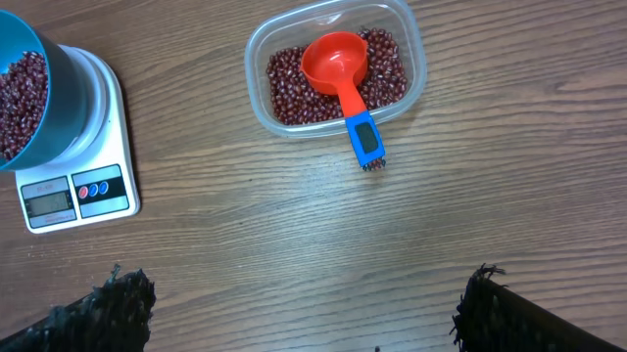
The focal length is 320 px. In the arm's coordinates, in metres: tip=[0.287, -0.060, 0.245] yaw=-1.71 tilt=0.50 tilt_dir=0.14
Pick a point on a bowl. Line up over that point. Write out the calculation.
Bowl: pixel (299, 25)
Spot straight below the gripper: (345, 218)
Error right in the image ≈ -0.042 m
Error up in the image ≈ 0.187 m
Image right, in the arm's axes = (cos(yaw), sin(yaw)) = (cos(-1.71), sin(-1.71)) = (-0.139, -0.990)
Image up, in the arm's axes = (-sin(yaw), cos(yaw)) = (0.990, -0.139)
Move = error right · image right + error up · image up = -0.042 · (-0.139, -0.990) + 0.187 · (0.990, -0.139) = (0.191, 0.016) m
New position = tip + move = (0.287, -0.060) + (0.191, 0.016) = (0.478, -0.044) m
Length of the move = √(0.191² + 0.016²) = 0.192 m
Lined up before the move (within 0.02 m)? 0.192 ≥ 0.02, so no
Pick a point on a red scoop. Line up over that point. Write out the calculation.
Red scoop: pixel (334, 63)
Spot straight below the gripper: (345, 218)
Error right in the image ≈ -0.011 m
Error up in the image ≈ 0.163 m
Image right, in the arm's axes = (cos(yaw), sin(yaw)) = (cos(-1.71), sin(-1.71)) = (-0.139, -0.990)
Image up, in the arm's axes = (-sin(yaw), cos(yaw)) = (0.990, -0.139)
Move = error right · image right + error up · image up = -0.011 · (-0.139, -0.990) + 0.163 · (0.990, -0.139) = (0.163, -0.012) m
New position = tip + move = (0.287, -0.060) + (0.163, -0.012) = (0.450, -0.072) m
Length of the move = √(0.163² + (-0.012)²) = 0.163 m
Lined up before the move (within 0.02 m)? 0.163 ≥ 0.02, so no
